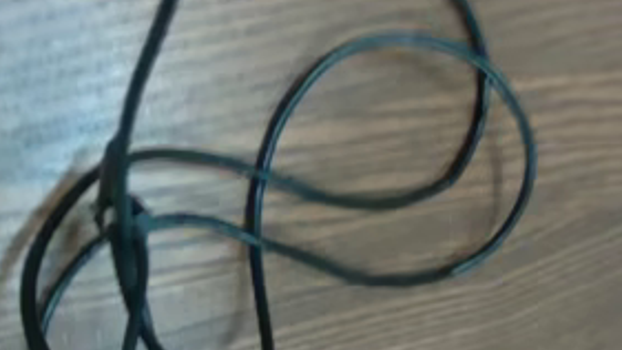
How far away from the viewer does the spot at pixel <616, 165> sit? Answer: 39 centimeters
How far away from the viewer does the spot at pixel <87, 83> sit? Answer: 27 centimeters
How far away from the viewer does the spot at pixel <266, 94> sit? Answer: 30 centimeters
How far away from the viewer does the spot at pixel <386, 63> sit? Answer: 33 centimeters
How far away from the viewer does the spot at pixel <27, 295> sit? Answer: 26 centimeters
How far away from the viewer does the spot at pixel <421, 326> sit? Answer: 34 centimeters
